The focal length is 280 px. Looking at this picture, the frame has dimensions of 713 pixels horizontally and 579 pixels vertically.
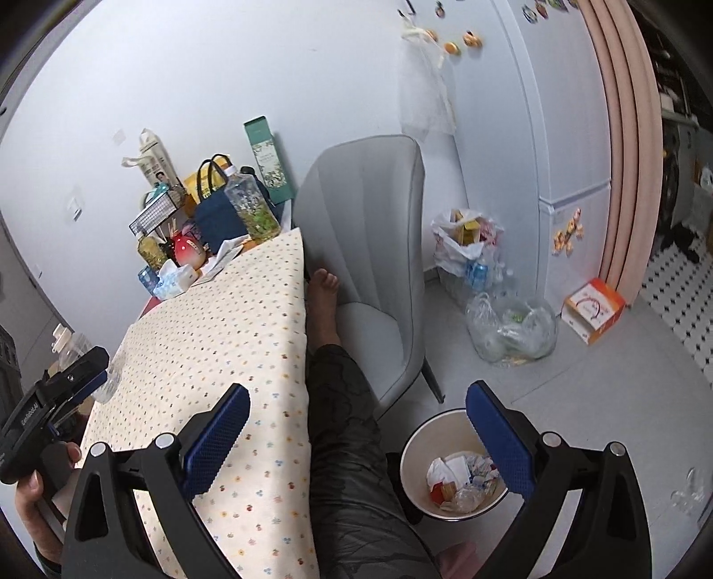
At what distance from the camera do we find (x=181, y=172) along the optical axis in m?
0.869

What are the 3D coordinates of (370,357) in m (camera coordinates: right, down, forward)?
(0.036, 0.130, 0.681)

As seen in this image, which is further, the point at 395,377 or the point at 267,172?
the point at 267,172

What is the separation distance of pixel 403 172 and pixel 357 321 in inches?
17.94

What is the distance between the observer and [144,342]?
57.2cm

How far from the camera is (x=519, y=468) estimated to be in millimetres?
62

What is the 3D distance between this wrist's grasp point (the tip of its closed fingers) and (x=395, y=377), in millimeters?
510

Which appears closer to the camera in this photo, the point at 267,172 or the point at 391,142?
the point at 391,142

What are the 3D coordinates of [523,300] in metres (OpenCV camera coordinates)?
(0.619, -0.017, 0.882)

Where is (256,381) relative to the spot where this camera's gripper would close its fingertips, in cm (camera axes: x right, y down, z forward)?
(-13.2, 6.4, 20.4)

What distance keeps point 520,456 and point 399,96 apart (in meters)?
1.178

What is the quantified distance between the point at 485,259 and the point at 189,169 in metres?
1.247

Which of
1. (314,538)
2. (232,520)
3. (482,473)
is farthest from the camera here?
(482,473)

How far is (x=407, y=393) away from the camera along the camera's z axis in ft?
3.418

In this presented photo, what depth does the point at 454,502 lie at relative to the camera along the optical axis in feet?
1.755

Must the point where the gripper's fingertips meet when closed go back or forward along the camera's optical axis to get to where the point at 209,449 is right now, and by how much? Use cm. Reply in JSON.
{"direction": "back", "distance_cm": 5.7}

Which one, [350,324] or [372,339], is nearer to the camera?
[372,339]

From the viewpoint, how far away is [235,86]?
717mm

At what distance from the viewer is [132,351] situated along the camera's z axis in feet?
1.868

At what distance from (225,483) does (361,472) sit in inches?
7.77

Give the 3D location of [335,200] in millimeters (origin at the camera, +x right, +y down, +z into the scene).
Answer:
(-56, -281, 694)

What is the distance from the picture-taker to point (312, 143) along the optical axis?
92.7 cm

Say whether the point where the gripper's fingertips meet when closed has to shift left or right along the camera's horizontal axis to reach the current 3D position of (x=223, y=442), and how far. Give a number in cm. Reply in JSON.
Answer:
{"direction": "left", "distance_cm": 4.9}

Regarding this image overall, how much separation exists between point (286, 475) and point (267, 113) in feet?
3.642

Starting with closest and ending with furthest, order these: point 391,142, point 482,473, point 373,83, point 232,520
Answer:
1. point 232,520
2. point 391,142
3. point 482,473
4. point 373,83

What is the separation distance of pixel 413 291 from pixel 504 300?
2.125 ft

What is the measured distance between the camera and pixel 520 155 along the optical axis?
0.648m
